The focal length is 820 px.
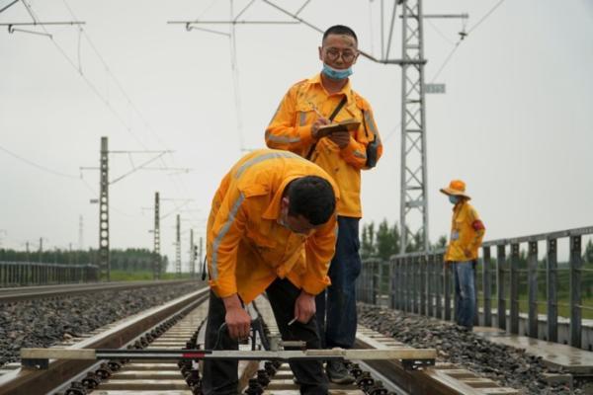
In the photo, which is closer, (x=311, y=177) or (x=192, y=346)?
(x=311, y=177)

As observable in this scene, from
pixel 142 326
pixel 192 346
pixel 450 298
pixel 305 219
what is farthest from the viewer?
pixel 450 298

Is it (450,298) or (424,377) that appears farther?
(450,298)

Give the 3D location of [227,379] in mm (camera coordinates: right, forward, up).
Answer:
(-347, 4121, -921)

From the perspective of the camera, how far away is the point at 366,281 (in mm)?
23531

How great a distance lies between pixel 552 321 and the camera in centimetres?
1009

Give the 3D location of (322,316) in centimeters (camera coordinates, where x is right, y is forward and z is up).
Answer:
(17, 522, -76)

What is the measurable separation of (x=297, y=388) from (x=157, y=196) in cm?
6552

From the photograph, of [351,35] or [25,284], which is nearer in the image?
[351,35]

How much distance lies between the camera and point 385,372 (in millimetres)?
6176

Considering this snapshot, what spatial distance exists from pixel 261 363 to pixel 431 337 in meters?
3.95

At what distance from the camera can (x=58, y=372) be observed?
5.62 metres

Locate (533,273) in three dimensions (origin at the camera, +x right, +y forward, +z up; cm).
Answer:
(316, 1090, -101)

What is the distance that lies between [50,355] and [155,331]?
5095mm

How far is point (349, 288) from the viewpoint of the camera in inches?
211

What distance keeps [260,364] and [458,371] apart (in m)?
1.55

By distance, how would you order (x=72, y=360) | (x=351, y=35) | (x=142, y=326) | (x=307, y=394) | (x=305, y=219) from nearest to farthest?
(x=305, y=219) → (x=307, y=394) → (x=351, y=35) → (x=72, y=360) → (x=142, y=326)

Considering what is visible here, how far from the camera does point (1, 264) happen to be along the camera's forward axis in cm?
3009

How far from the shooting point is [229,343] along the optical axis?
13.7ft

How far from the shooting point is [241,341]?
4406 millimetres

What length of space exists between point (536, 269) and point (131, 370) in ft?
21.4

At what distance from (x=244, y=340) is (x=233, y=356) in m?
0.43

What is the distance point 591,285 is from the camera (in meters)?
9.02
